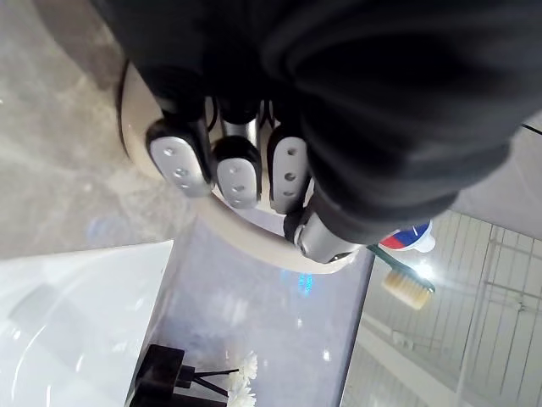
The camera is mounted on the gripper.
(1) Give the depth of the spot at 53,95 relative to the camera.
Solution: 7.8 centimetres
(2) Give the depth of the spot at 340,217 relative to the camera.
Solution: 8.2 centimetres
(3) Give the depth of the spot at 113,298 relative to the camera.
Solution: 25.2 centimetres
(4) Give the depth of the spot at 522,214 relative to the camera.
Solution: 48.2 centimetres
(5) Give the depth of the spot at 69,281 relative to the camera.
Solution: 23.5 centimetres
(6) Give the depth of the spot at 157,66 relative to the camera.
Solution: 6.5 centimetres
